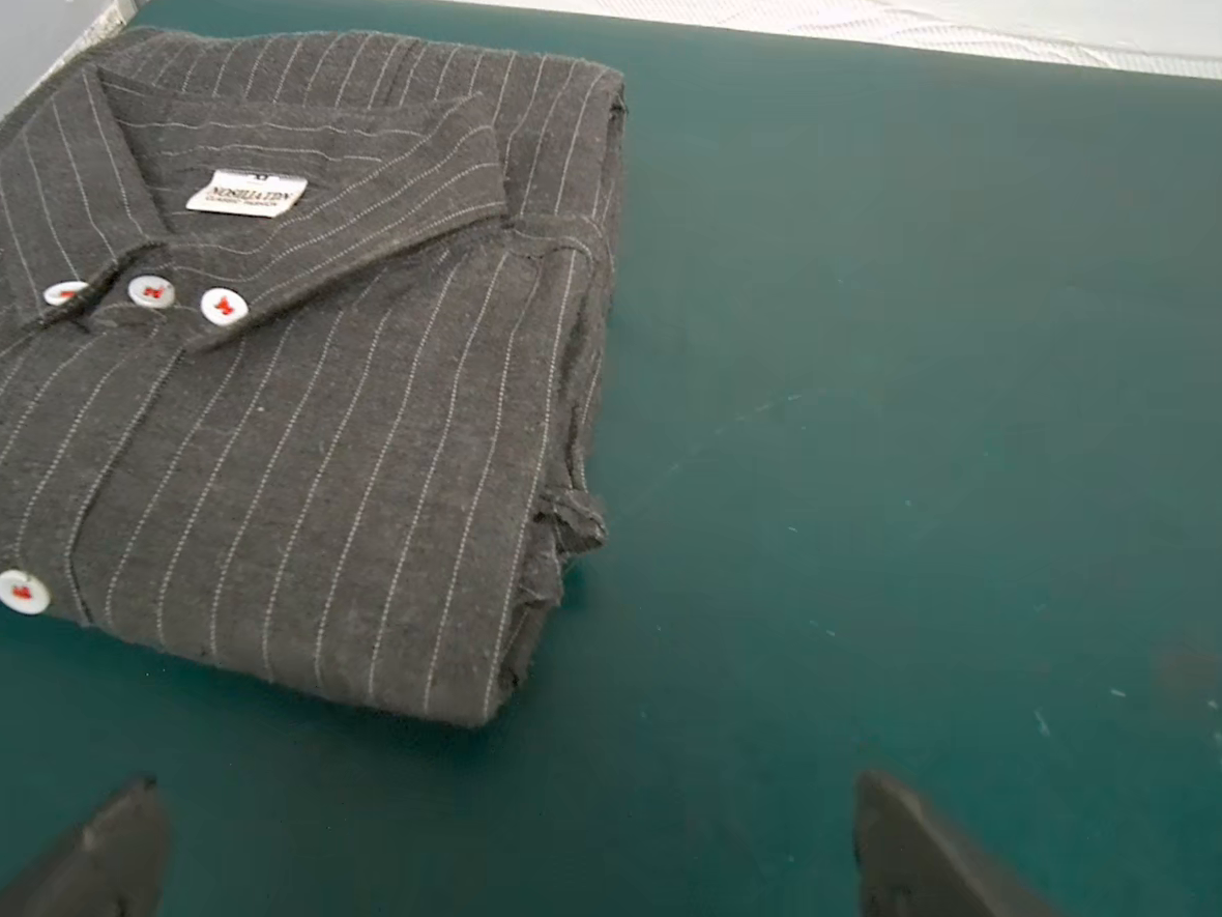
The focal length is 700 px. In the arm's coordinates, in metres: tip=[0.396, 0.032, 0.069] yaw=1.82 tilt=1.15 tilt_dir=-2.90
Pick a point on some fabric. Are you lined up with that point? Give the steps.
Fabric: pixel (295, 491)
Where the gripper would land if lowered vertically: (504, 901)
Offset right in the picture ≈ -0.046 m
Offset up in the picture ≈ 0.071 m
Picture right, in the arm's axes = (cos(yaw), sin(yaw)) = (cos(1.82), sin(1.82)) = (-0.247, 0.969)
Picture up, in the arm's axes = (-sin(yaw), cos(yaw)) = (-0.969, -0.247)
Move = offset right × picture right + offset up × picture up = -0.046 × (-0.247, 0.969) + 0.071 × (-0.969, -0.247) = (-0.057, -0.062) m
Goal = tip + move = (0.396, 0.032) + (-0.057, -0.062) = (0.339, -0.030) m
Distance to move = √((-0.057)² + (-0.062)²) = 0.084 m
Lined up (within 0.02 m)? 0.084 ≥ 0.02, so no
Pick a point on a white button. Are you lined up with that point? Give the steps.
White button: pixel (19, 591)
Where the gripper would land if lowered vertically: (504, 901)
Offset right in the picture ≈ -0.108 m
Offset up in the picture ≈ 0.054 m
Picture right, in the arm's axes = (cos(yaw), sin(yaw)) = (cos(1.82), sin(1.82)) = (-0.247, 0.969)
Picture up, in the arm's axes = (-sin(yaw), cos(yaw)) = (-0.969, -0.247)
Move = offset right × picture right + offset up × picture up = -0.108 × (-0.247, 0.969) + 0.054 × (-0.969, -0.247) = (-0.026, -0.118) m
Goal = tip + move = (0.396, 0.032) + (-0.026, -0.118) = (0.370, -0.086) m
Distance to move = √((-0.026)² + (-0.118)²) = 0.121 m
Lined up (within 0.02 m)? 0.121 ≥ 0.02, so no
